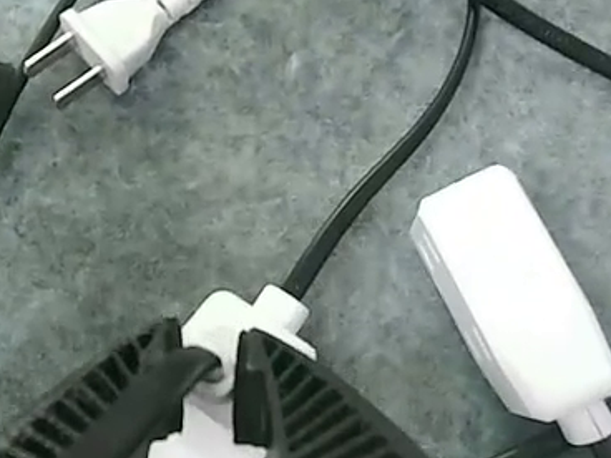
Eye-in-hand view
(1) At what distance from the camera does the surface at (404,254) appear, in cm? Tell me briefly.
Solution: The surface at (404,254) lies at roughly 18.1 centimeters from the camera.
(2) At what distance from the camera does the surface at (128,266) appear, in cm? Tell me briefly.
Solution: The surface at (128,266) lies at roughly 18.4 centimeters from the camera.
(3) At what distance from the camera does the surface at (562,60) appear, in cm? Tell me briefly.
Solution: The surface at (562,60) lies at roughly 18.8 centimeters from the camera.
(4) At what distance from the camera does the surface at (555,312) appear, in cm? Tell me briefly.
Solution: The surface at (555,312) lies at roughly 16.0 centimeters from the camera.
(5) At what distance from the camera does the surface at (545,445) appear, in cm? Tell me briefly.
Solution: The surface at (545,445) lies at roughly 17.2 centimeters from the camera.
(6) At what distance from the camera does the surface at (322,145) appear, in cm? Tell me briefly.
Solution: The surface at (322,145) lies at roughly 18.7 centimeters from the camera.
